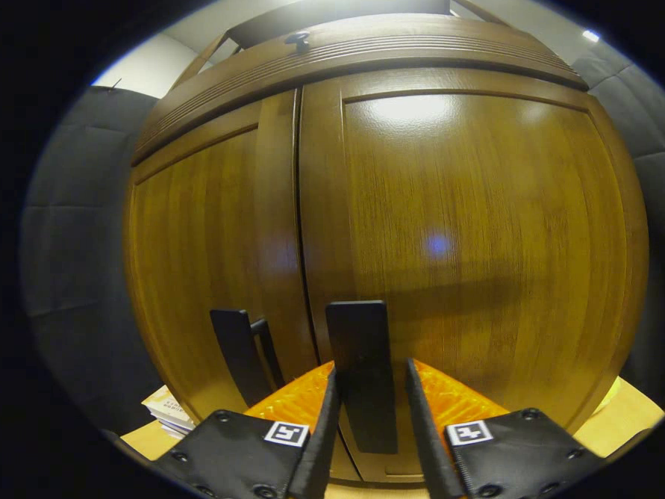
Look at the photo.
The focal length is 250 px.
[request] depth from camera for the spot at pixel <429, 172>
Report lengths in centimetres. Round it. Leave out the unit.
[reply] 10
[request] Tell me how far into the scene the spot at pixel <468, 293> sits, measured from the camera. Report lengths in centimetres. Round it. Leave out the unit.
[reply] 10
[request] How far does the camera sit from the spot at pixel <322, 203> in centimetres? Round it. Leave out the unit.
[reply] 12
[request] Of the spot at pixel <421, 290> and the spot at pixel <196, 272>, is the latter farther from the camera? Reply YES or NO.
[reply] YES
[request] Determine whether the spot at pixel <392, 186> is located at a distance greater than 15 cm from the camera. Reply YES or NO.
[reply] NO
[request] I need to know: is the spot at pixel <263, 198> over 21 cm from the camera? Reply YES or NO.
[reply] NO
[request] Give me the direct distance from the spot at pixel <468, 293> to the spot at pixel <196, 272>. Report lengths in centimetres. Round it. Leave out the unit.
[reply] 17
